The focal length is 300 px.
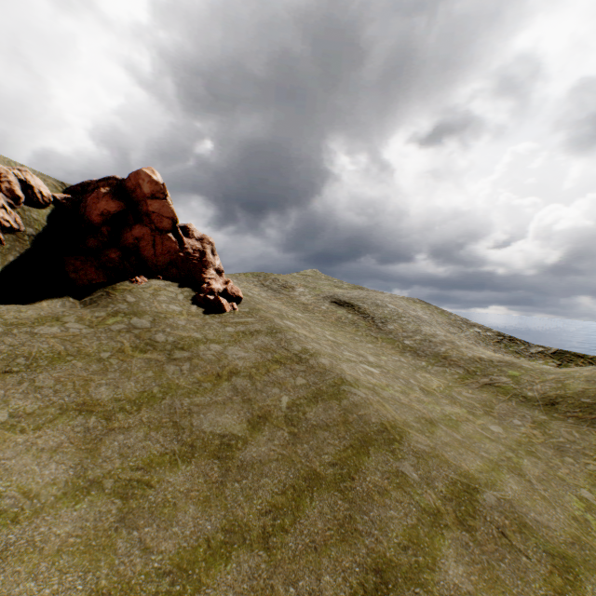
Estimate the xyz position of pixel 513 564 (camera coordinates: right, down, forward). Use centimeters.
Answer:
(675, 836, 934)

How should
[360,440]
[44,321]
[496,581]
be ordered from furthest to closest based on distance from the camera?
[44,321]
[360,440]
[496,581]

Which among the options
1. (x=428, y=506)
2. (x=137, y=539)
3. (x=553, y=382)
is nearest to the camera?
(x=137, y=539)

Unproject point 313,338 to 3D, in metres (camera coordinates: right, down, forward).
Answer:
(1.10, 2.90, 21.34)

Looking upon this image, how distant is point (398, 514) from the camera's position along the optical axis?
9.85 meters

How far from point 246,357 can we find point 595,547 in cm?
1571

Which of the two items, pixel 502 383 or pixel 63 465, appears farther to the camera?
pixel 502 383

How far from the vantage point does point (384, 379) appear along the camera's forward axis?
19797 mm

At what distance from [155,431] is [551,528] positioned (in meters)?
15.0

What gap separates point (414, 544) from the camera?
9102 millimetres

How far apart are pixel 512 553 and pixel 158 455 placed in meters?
12.1

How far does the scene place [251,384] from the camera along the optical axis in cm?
1445

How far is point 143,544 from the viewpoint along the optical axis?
25.5ft

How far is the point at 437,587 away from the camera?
809cm

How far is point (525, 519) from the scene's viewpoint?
11.0 metres

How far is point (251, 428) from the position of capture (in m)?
12.1

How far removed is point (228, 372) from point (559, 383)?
25.5m

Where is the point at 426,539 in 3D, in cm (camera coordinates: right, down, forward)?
(400, 756, 932)

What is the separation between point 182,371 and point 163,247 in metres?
12.1

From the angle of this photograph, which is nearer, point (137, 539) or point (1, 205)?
point (137, 539)

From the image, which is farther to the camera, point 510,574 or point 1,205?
point 1,205

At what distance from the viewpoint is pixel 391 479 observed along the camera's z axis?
11008 millimetres

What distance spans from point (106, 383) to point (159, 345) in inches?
129
